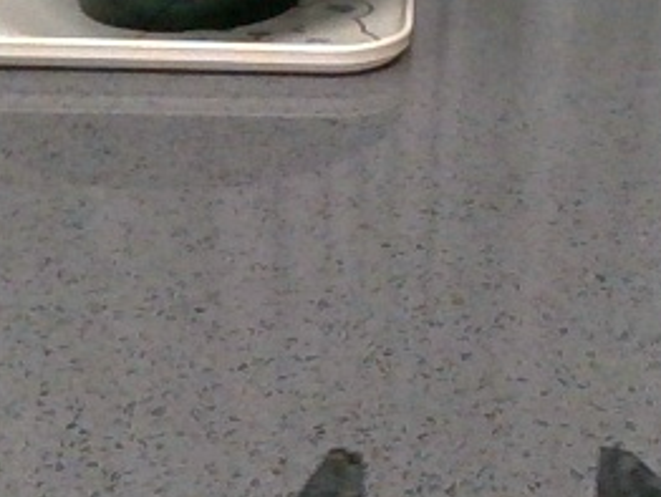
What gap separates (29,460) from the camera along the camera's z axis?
22.4cm

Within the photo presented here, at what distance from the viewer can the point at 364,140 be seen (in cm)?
37.1

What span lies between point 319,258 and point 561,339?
0.077 m

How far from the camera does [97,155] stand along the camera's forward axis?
0.363 metres

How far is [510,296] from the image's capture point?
27.7 cm

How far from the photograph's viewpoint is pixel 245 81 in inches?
16.57

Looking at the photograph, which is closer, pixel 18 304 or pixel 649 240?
pixel 18 304

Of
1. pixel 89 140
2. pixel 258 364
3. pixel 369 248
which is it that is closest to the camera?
pixel 258 364

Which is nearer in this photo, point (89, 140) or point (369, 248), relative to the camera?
point (369, 248)

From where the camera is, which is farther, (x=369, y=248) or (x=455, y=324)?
(x=369, y=248)

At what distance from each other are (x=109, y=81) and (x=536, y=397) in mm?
254

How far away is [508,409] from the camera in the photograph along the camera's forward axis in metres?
0.235

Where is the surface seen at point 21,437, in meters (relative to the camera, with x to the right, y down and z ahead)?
(-0.070, 0.043, 0.230)

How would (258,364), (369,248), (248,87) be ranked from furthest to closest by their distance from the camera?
(248,87) > (369,248) > (258,364)

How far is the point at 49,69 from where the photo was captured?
43.5 centimetres

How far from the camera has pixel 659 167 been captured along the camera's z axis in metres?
0.347

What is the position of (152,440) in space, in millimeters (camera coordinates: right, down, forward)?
(-40, 43, 229)

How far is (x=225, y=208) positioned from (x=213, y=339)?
0.073 meters

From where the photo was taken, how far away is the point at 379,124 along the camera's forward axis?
38.3 centimetres

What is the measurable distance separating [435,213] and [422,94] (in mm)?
100

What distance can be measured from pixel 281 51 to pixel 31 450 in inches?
9.24

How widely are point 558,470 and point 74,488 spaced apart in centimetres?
10.4

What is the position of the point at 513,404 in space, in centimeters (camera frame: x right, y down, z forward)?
(4.3, 3.7, 23.6)
